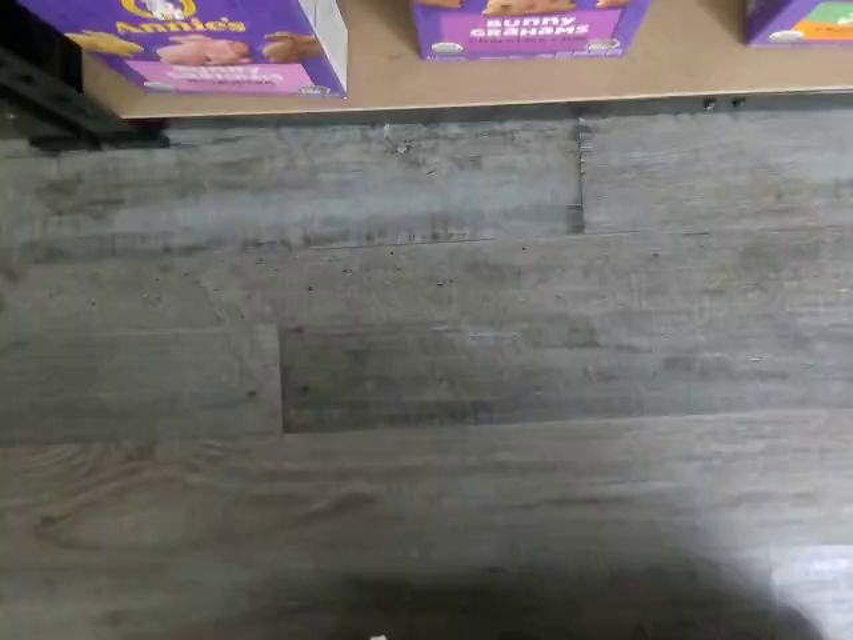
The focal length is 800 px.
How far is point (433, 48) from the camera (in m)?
0.530
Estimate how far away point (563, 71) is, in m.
0.553
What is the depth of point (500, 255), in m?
0.622
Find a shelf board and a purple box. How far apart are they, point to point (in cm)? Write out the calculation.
Shelf board: at (688, 52), depth ≈ 55.0 cm
Purple box: at (457, 30), depth ≈ 49.5 cm
Difference across the image ≈ 15.8 cm
Depth difference = 55.0 − 49.5 = 5.5 cm
Total distance = √(difference across the image² + depth difference²) = √(15.8² + 5.5²) = 16.7 cm
